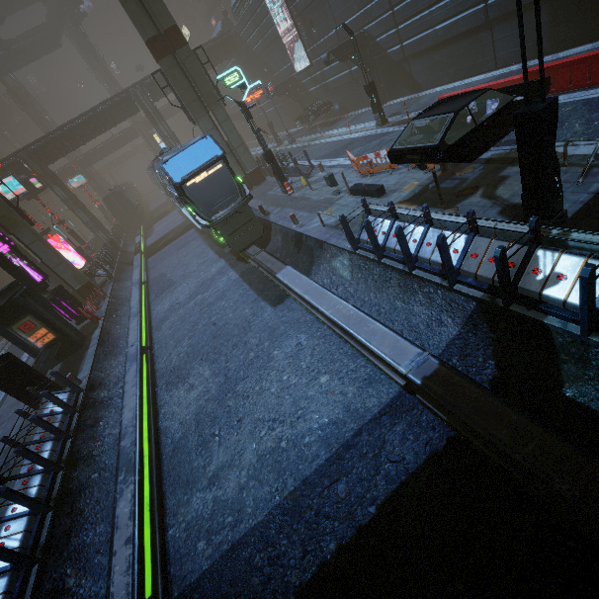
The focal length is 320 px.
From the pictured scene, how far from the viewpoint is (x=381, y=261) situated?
28.2 feet

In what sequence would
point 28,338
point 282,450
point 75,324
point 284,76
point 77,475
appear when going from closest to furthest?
point 282,450, point 77,475, point 28,338, point 75,324, point 284,76

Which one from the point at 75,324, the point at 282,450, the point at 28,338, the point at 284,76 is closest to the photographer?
the point at 282,450

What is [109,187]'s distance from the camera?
258ft

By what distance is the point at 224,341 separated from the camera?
11.7m

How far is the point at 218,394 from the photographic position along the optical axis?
959 cm

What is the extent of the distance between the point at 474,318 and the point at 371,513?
13.3 ft

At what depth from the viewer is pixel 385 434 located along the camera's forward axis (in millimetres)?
6195

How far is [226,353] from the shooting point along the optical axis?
1105 centimetres

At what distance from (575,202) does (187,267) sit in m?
19.5

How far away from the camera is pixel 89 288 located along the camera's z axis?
21324 mm

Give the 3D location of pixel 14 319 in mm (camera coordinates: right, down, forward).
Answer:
(-12393, 873, 14055)

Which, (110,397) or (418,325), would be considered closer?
(418,325)

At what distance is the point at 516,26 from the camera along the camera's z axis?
14.9 metres

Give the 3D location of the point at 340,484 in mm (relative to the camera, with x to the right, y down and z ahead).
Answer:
(766, 3439, 5915)

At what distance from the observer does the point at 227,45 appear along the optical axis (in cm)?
3713

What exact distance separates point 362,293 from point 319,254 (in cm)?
308

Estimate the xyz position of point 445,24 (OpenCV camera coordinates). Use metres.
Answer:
(8.14, -15.37, 17.23)

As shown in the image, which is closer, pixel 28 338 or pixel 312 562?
pixel 312 562

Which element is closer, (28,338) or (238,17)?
(28,338)

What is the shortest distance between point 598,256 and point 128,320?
1947cm

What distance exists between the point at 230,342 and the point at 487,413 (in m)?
8.51

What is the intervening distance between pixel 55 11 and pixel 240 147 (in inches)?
2451
